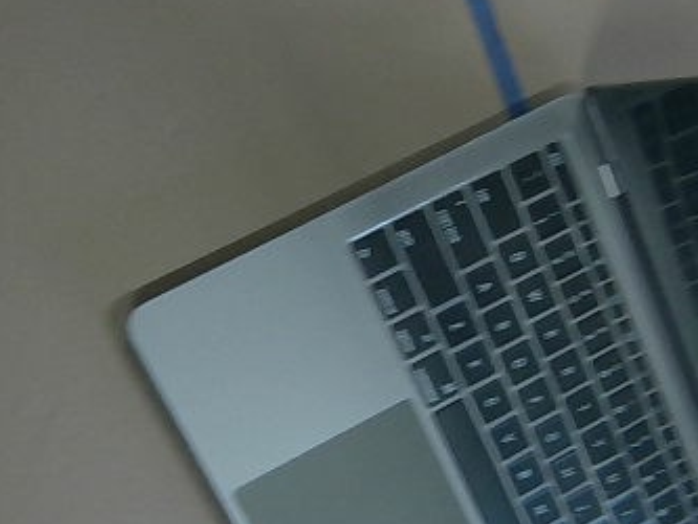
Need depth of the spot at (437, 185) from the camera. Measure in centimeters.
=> 40.6 cm or so.
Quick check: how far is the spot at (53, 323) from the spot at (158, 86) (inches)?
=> About 3.9 in apart.
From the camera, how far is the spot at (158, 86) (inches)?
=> Close to 15.0 in.
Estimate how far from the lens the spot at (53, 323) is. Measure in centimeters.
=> It's about 38.1 cm away.
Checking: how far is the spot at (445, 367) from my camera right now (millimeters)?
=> That's 416 mm.
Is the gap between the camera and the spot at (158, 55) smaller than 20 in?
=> Yes.
